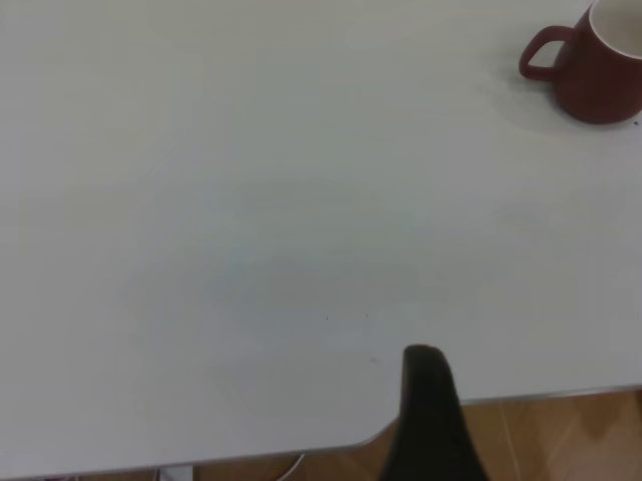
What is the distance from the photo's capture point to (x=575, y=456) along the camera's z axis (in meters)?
1.354

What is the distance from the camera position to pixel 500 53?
0.616 m

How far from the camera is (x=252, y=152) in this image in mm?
562

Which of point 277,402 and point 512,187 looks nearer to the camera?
point 277,402

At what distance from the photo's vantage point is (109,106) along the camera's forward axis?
1.909 ft

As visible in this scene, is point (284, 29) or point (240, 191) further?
point (284, 29)

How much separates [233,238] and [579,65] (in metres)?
0.337

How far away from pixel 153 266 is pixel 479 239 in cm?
27.6

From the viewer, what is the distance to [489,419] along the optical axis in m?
1.382

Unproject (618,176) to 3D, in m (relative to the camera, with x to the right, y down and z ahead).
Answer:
(0.260, -0.064, 0.556)

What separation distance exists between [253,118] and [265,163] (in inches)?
2.04

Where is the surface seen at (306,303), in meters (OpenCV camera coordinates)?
(-0.018, 0.045, 0.500)

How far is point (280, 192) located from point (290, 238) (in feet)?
0.153

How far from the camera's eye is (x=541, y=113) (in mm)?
585

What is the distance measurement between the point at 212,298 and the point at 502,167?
11.11 inches

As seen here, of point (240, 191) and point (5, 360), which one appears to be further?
point (240, 191)

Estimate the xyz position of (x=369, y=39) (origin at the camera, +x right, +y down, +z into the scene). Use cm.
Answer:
(4.2, -21.0, 62.1)

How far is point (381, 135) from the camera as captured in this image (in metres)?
0.572

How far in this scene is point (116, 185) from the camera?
1.788ft

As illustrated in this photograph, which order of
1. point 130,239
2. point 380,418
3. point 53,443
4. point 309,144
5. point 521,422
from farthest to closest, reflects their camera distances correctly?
point 521,422
point 309,144
point 130,239
point 53,443
point 380,418

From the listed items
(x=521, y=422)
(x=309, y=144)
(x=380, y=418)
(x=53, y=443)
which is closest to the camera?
(x=380, y=418)

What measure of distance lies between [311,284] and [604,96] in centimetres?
30.7

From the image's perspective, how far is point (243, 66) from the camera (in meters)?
0.605
